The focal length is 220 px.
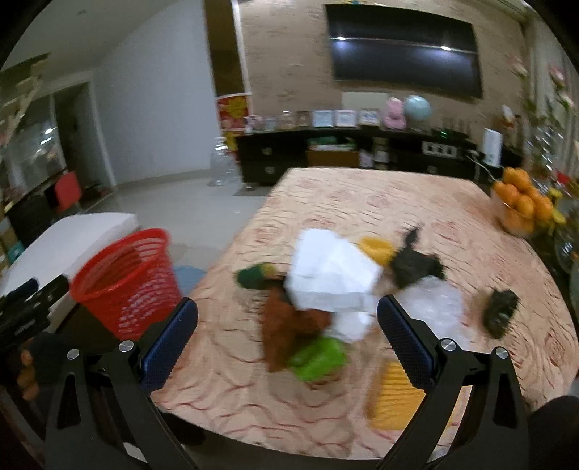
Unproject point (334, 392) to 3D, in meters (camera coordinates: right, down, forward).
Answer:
(0.044, 0.145, 0.171)

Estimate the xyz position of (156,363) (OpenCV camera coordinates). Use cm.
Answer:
(-4.8, 4.5, 6.2)

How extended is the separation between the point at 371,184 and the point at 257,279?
0.44 m

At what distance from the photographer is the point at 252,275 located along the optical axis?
277 mm

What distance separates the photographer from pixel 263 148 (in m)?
1.46

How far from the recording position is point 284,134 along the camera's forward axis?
136.7 centimetres

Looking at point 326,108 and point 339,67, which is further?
point 326,108

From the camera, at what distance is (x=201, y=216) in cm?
145.2

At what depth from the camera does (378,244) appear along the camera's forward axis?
24.3cm

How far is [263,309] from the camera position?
0.27m

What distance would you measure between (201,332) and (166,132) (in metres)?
2.58

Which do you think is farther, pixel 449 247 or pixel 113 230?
pixel 113 230

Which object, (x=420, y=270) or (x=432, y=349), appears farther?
(x=420, y=270)

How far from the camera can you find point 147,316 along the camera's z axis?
266 mm

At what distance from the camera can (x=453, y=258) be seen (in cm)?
29.0

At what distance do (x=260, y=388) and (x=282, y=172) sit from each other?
4.851 feet

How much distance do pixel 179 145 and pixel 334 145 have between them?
173.0cm
